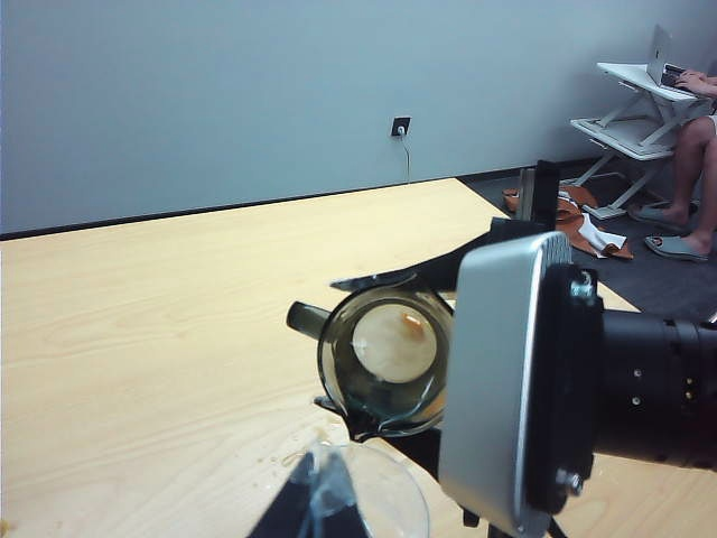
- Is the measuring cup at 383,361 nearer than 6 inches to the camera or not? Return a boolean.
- False
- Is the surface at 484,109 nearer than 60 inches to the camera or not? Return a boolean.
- False
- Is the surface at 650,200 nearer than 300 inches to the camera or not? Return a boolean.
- True
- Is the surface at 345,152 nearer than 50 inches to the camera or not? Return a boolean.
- False
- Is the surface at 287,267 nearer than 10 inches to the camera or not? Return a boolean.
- False
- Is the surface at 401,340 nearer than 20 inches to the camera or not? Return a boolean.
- True
